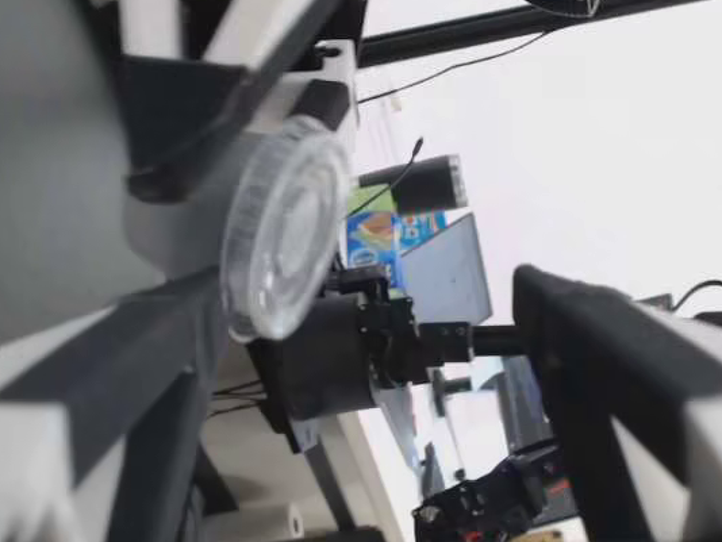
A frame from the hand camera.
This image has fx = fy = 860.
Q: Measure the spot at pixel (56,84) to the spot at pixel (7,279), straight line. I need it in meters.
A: 0.12
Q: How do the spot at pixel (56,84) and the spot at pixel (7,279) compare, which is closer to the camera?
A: spot at pixel (7,279)
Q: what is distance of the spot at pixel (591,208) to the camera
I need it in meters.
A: 1.66
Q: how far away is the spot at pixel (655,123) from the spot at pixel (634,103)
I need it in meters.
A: 0.06
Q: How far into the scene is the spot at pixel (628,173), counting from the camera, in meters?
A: 1.63
